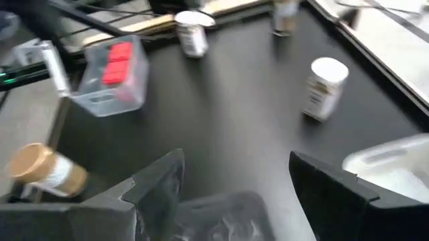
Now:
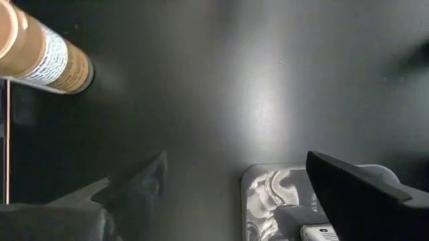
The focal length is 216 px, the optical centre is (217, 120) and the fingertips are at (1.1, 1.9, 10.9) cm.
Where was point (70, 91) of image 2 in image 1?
[70, 194]
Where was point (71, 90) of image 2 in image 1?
[70, 193]
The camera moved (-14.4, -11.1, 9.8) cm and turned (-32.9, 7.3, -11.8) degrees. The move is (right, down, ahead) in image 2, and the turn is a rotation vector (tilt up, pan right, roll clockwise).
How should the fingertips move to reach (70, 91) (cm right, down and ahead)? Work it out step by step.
Match in image 1: (70, 194)
Lens distortion: small
Without the rotation = (70, 194) rotated by (32.9, -7.3, 11.8) degrees = (23, 29)
Parallax in y = 29 - 91 = -62 px
Pixels from centre = 29 - 120 = -91 px
Depth = (focal length * move down - pixels from centre * move ahead) / parallax = (216 * (-11.1) - (-91) * 9.8) / (-62) = (-2397.6 - (-891.8)) / (-62) = -1505.8 / (-62) = 24.3 cm
Right of the camera = (x - centre x) * depth / focal length = (70 - 217) * 24.3 / 216 = -16.5 cm
Down from the camera = (y - centre y) * depth / focal length = (91 - 120) * 24.3 / 216 = -3.3 cm
From the fingertips = (right, down, depth) - fingertips = (-16.5, -3.3, 24.3) - (1.1, 1.9, 10.9) = (-17.6, -5.2, 13.4) cm
Between the fingers? no
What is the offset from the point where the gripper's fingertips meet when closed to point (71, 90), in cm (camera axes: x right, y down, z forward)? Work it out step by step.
Match in image 1: (70, 193)
Lens distortion: small
Without the rotation = (70, 193) rotated by (32.9, -7.3, 11.8) degrees = (23, 28)
Parallax in y = 28 - 90 = -62 px
Pixels from centre = 28 - 120 = -92 px
Depth = (focal length * move down - pixels from centre * move ahead) / parallax = (216 * (-11.1) - (-92) * 9.8) / (-62) = (-2397.6 - (-901.6)) / (-62) = -1496 / (-62) = 24.1 cm
Right of the camera = (x - centre x) * depth / focal length = (71 - 217) * 24.1 / 216 = -16.3 cm
Down from the camera = (y - centre y) * depth / focal length = (90 - 120) * 24.1 / 216 = -3.3 cm
From the fingertips = (right, down, depth) - fingertips = (-16.3, -3.3, 24.1) - (1.1, 1.9, 10.9) = (-17.4, -5.2, 13.2) cm
Between the fingers? no
